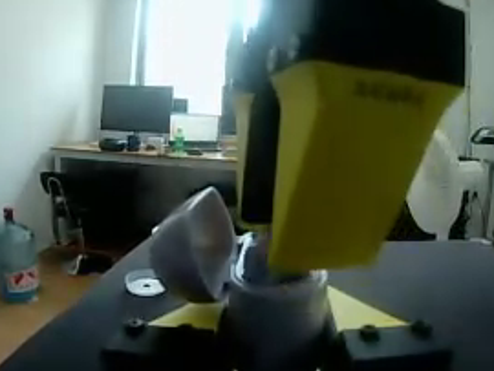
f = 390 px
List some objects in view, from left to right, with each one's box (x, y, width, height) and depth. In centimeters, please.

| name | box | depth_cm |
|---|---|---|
| wooden desk | [51, 143, 185, 29] | 217.2 |
| black computer monitor | [101, 86, 73, 49] | 262.8 |

